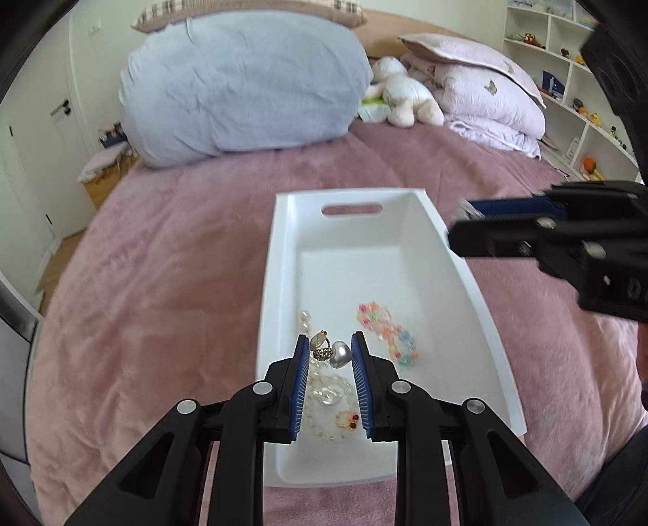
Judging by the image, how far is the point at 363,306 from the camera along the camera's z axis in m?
0.295

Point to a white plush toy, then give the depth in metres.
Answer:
[405,97], 0.638 metres

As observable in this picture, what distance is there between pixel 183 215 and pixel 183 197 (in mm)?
65

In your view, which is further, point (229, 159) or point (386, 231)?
point (229, 159)

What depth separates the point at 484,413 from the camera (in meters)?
0.057

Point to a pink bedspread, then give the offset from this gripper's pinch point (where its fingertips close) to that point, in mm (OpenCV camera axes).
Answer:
(162, 283), offset (-223, -29, 156)

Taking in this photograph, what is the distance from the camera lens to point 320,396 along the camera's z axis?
22.8 cm

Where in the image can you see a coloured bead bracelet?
[385,328]

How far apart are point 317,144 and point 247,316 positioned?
502 mm

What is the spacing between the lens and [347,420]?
0.213m

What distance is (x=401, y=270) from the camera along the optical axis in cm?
32.7

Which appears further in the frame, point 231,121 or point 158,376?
point 231,121

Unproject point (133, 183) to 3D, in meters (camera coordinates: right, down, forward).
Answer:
(-0.484, -0.242, 0.450)

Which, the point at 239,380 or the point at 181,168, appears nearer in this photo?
the point at 239,380

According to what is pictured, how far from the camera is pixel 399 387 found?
0.076 metres

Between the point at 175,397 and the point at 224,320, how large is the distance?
107 mm

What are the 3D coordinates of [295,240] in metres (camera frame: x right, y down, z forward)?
(-0.040, -0.051, 0.320)

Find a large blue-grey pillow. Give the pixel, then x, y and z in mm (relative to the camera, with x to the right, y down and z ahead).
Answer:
(243, 81), at (-163, -389, 353)

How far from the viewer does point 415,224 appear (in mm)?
290

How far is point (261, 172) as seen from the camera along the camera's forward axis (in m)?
0.481

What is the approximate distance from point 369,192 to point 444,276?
0.449ft

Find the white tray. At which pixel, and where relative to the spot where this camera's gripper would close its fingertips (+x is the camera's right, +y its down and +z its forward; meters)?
(478, 300), offset (0.128, -0.018, 0.050)

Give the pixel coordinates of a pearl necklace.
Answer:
(324, 399)
